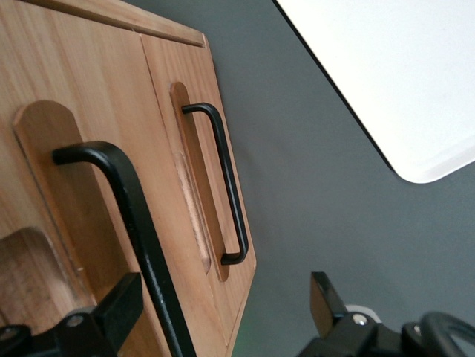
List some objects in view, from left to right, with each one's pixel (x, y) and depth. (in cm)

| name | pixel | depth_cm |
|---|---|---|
| wooden cabinet | [64, 242] | 12.9 |
| white panel | [405, 68] | 31.5 |

